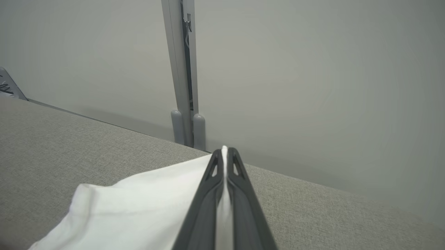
Based on this photo, what's the distance between pixel [371, 83] and pixel [374, 143]? I need it in centimetres.
=> 13.9
What distance separates pixel [31, 171] from pixel [328, 38]? I need it in centimetres.
=> 47.4
How much distance separates the camera from pixel [376, 131]? I need it in centimetres.
=> 33.9
